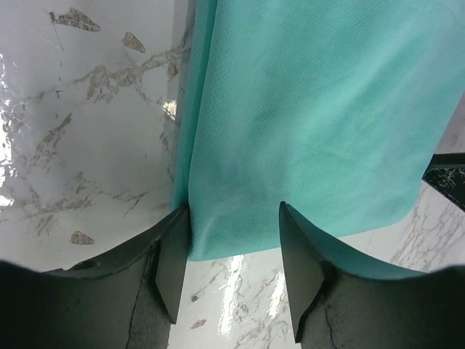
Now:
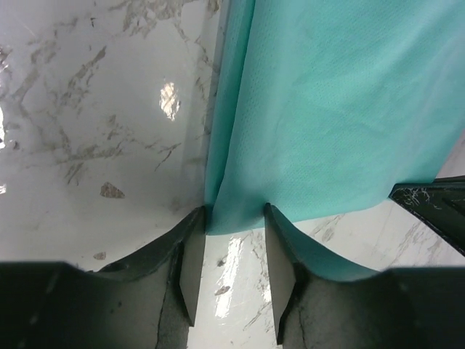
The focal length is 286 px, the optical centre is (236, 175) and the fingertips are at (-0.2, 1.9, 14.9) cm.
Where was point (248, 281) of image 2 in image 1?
[225, 314]
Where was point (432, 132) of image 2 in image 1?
[410, 159]
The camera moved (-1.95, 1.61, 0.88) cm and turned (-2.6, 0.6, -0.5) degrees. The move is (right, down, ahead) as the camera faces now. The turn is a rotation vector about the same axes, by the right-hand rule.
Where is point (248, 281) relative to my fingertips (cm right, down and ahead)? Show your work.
Match in image 1: (225, 314)
Lens distortion: small
With the camera's turn undone = (225, 314) rotated by (2.6, -0.6, 0.5) degrees = (221, 298)
Disparity in x = 221 - 248 = -27 px
Pixels from centre = 221 - 236 = -15 px
Depth = (focal length * move right - pixels from centre * move ahead) / disparity = (286 * (-1.95) - (-15) * 0.88) / (-27) = (-557.7 - (-13.2)) / (-27) = -544.5 / (-27) = 20.2 cm
Right of the camera = (x - centre x) * depth / focal length = (248 - 236) * 20.2 / 286 = 0.8 cm
Down from the camera = (y - centre y) * depth / focal length = (281 - 175) * 20.2 / 286 = 7.5 cm
From the fingertips = (right, down, depth) - fingertips = (0.8, 7.5, 20.2) - (-0.2, 1.9, 14.9) = (1.0, 5.6, 5.3) cm
Is that point where the fingertips would close? no
